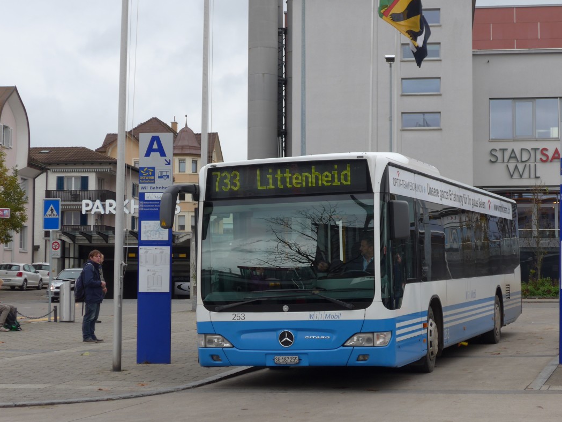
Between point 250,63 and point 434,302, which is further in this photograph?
point 250,63

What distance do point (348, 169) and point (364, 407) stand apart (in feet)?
9.85

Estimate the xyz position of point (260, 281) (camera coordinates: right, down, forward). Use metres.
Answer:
(-0.25, 0.86, 11.13)

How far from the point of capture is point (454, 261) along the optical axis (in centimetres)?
1432

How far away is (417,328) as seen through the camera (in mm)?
12016

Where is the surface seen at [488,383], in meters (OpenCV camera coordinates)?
(2.66, 2.21, 11.71)

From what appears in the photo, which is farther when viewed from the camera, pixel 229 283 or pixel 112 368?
pixel 112 368

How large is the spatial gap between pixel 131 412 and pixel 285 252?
8.63 feet

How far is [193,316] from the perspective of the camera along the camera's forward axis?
29.0m

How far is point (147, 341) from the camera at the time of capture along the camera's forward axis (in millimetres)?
14073

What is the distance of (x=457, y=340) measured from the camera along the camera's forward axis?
1436cm

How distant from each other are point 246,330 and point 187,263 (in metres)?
49.5

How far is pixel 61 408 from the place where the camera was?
33.5ft

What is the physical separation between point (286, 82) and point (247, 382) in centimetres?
4614

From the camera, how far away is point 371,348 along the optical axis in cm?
1082

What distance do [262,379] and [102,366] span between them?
2781 mm

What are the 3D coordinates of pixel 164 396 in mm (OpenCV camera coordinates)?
(-1404, 2239, 11046)

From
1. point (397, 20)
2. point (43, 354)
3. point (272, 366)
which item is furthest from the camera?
point (397, 20)

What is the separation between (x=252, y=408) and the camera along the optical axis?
390 inches

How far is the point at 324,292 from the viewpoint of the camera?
10906mm

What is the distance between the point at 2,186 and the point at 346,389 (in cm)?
3736

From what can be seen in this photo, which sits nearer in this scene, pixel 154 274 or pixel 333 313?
pixel 333 313

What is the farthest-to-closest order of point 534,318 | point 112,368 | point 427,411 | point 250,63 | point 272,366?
point 250,63 → point 534,318 → point 112,368 → point 272,366 → point 427,411
